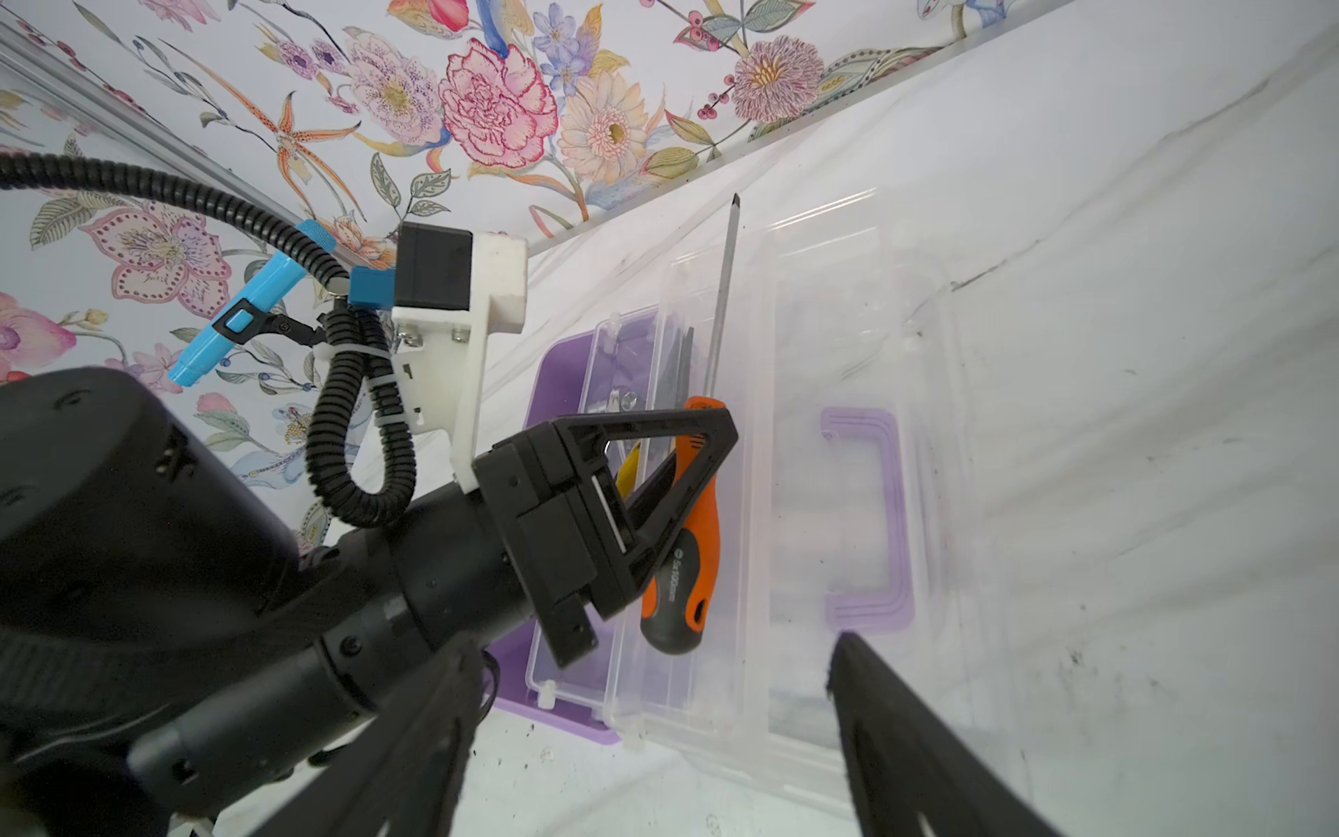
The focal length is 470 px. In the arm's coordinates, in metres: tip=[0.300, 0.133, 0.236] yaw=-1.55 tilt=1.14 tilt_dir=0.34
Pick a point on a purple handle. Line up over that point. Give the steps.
Purple handle: pixel (886, 608)
Going straight down, the gripper lands at: (880, 693)
Offset right in the picture ~ 0.014 m
Offset up in the picture ~ 0.038 m
Picture right, in the arm's axes = (cos(yaw), sin(yaw)) = (cos(-1.55), sin(-1.55)) = (0.021, -1.000)
Picture up, in the arm's axes = (-sin(yaw), cos(yaw)) = (1.000, 0.021)
Move = offset right * picture right + offset up * picture up = 0.014 * (0.021, -1.000) + 0.038 * (1.000, 0.021) = (0.038, -0.013) m
Target = tip + move = (0.300, 0.133) + (0.038, -0.013) = (0.338, 0.120) m
Length of the move = sqrt(0.038**2 + (-0.013)**2) = 0.040 m
Lined up before moving (within 0.02 m)? 0.040 >= 0.02, so no
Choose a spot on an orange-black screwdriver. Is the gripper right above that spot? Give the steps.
Orange-black screwdriver: pixel (676, 600)
Going straight down, the gripper lands at: (880, 693)
Offset right in the picture ~ -0.043 m
Offset up in the picture ~ 0.028 m
Picture right, in the arm's axes = (cos(yaw), sin(yaw)) = (cos(-1.55), sin(-1.55)) = (0.021, -1.000)
Picture up, in the arm's axes = (-sin(yaw), cos(yaw)) = (1.000, 0.021)
Move = offset right * picture right + offset up * picture up = -0.043 * (0.021, -1.000) + 0.028 * (1.000, 0.021) = (0.027, 0.044) m
Target = tip + move = (0.300, 0.133) + (0.027, 0.044) = (0.327, 0.177) m
Length of the move = sqrt(0.027**2 + 0.044**2) = 0.052 m
Lined up (within 0.02 m)? 0.052 >= 0.02, so no
